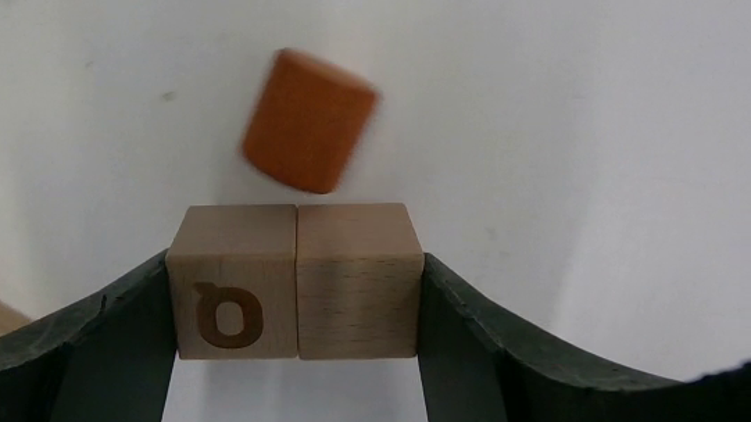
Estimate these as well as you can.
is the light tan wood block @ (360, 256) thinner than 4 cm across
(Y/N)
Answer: Y.
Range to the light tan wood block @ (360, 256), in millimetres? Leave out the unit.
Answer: 127
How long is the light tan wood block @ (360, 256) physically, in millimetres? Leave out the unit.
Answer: 41
